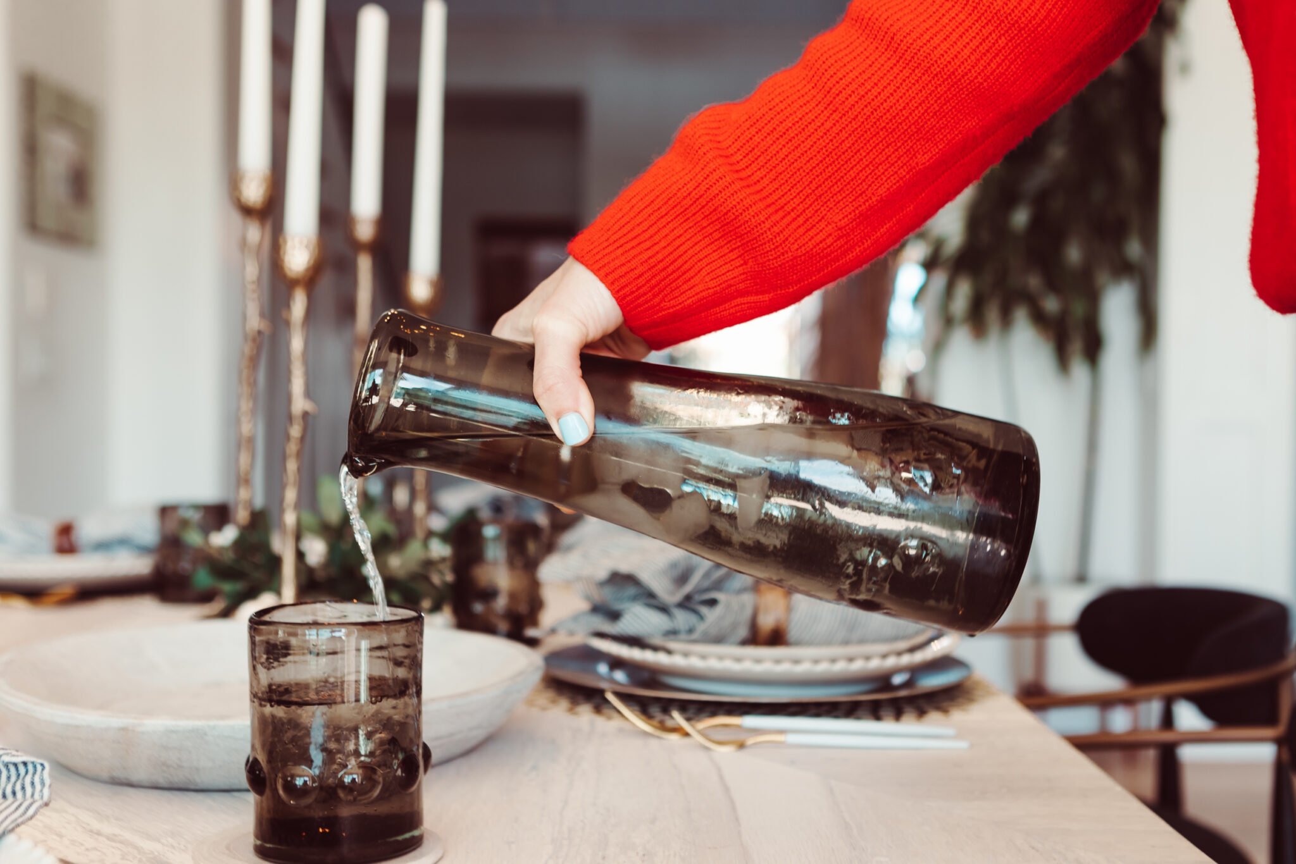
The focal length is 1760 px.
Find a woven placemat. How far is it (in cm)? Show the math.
Location: (701, 708)
Opposite edges: (526, 704), (993, 692)
Size in the image = √((993 - 526)² + (704 - 692)²) = 467 px
True size ≈ 30.5 cm
Distance from the camera = focal length · true size / size in the image = 1760 · 30.5 / 467 = 114.9 cm
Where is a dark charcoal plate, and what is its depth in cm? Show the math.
Location: (743, 692)
Opposite edges: (548, 672), (964, 680)
Size in the image = √((964 - 548)² + (680 - 672)²) = 416 px
True size ≈ 27.5 cm
Distance from the camera = focal length · true size / size in the image = 1760 · 27.5 / 416 = 116.3 cm
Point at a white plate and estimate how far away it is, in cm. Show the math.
Location: (776, 667)
Opposite edges: (587, 644), (953, 649)
Size in the image = √((953 - 587)² + (649 - 644)²) = 366 px
True size ≈ 23.2 cm
Distance from the camera = focal length · true size / size in the image = 1760 · 23.2 / 366 = 111.6 cm
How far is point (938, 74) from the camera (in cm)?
99.0
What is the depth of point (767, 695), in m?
1.13
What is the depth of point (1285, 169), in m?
0.90
